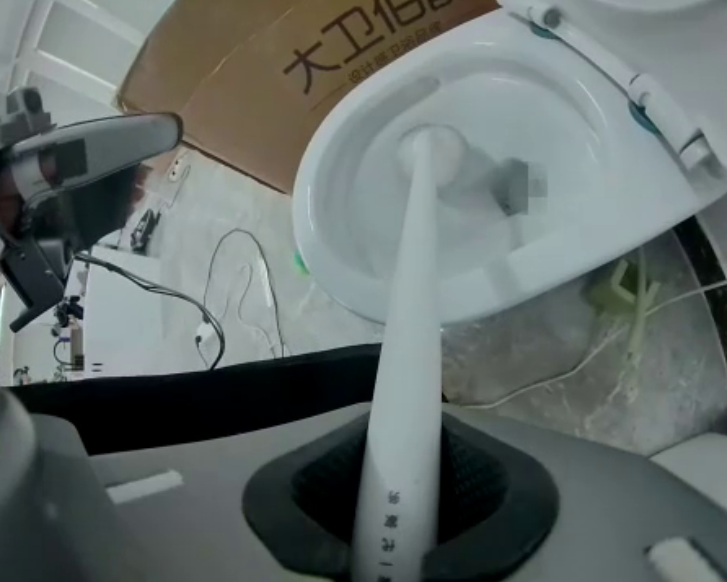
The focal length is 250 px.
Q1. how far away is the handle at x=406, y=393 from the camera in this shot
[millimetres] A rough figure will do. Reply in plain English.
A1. Around 81 mm.

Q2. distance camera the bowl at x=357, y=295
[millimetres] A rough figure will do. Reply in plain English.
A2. Close to 252 mm.

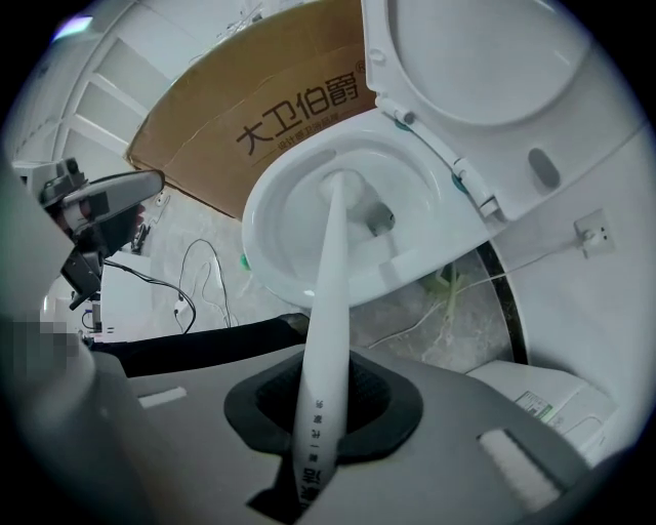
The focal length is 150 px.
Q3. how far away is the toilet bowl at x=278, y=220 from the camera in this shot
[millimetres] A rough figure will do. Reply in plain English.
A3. Around 343 mm.

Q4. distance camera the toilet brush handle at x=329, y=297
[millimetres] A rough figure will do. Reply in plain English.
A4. Close to 100 mm.

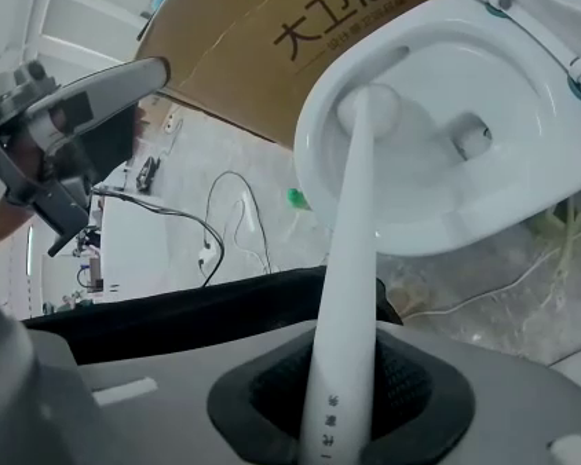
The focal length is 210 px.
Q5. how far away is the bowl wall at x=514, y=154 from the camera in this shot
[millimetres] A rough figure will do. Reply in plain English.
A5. Around 193 mm.

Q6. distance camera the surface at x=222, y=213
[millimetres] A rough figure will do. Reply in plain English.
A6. Close to 1223 mm.

